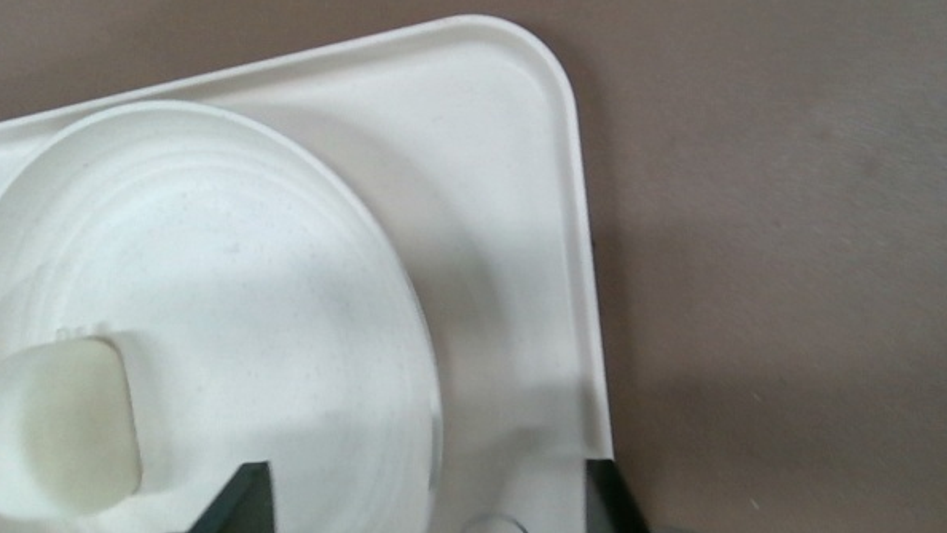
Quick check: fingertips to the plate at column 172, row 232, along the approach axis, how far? 3.1 in
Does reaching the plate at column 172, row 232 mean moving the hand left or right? left
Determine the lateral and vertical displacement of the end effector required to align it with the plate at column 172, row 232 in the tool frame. left 4.0 in, then up 2.3 in
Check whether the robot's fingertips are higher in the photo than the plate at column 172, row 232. no
